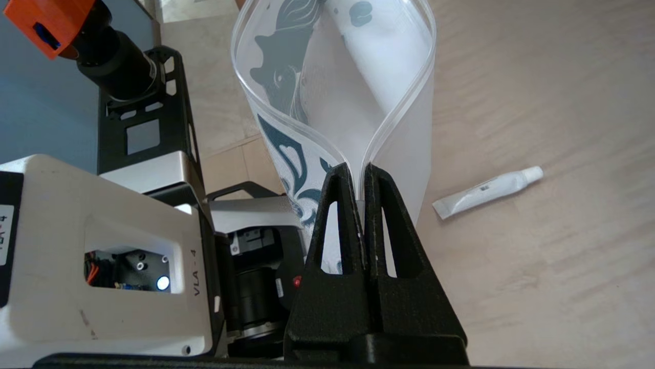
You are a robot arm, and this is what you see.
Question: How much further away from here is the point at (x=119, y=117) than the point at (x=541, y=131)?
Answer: 31.4 cm

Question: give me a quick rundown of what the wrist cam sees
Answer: A black two-finger gripper is pinching the rim of a white, open-topped container with a grey-blue leafy pattern, bending it inward. A small white tube lies to the right on a light wood-look surface. On the left there's a white and black robot body with an opening showing wires, plus an orange part in the top corner.

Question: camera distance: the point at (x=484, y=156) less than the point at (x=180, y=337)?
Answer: yes

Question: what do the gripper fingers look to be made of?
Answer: They look like black plastic.

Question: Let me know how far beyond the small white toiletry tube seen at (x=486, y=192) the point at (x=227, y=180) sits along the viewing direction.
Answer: 100.7 cm

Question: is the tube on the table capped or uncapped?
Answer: Looks capped

